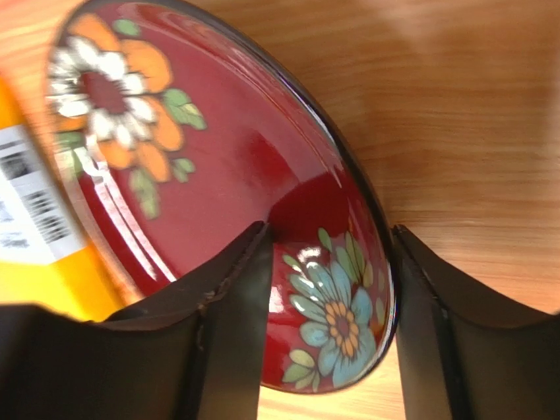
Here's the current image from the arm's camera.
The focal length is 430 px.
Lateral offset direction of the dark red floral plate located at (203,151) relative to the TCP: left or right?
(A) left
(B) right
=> (A)
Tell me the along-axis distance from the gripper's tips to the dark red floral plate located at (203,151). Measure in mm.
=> 20 millimeters
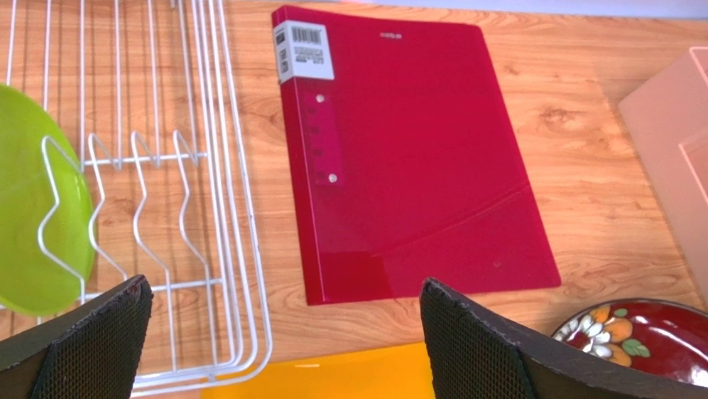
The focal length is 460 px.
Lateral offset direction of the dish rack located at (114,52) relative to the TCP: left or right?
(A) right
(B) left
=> (B)
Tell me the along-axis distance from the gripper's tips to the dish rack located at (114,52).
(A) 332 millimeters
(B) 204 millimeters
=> (A)
